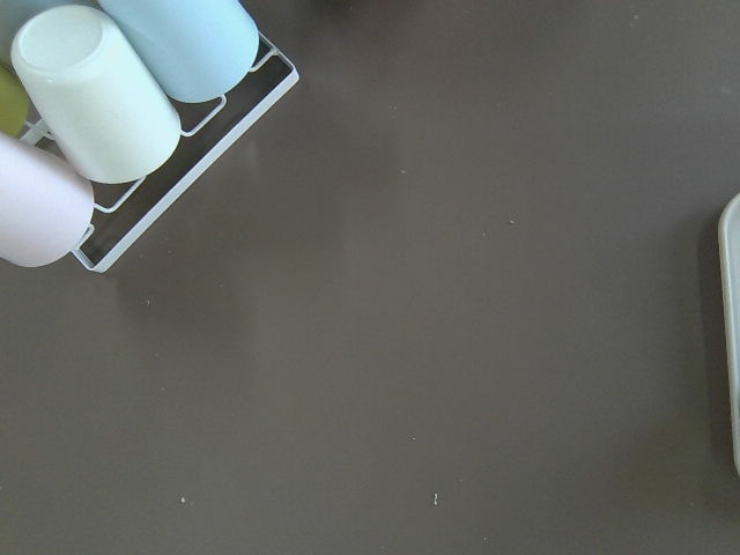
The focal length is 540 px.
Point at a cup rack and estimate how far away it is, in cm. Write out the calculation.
Pixel: (130, 207)
Edges: (72, 253), (277, 49)
Apparent size = √((277 - 72)² + (253 - 49)²) = 289 px
Real size ≈ 22.6 cm
Depth = focal length · real size / apparent size = 540 · 22.6 / 289 = 42.2 cm
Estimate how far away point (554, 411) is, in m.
0.381
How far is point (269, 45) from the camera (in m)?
0.426
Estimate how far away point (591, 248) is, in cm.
39.2
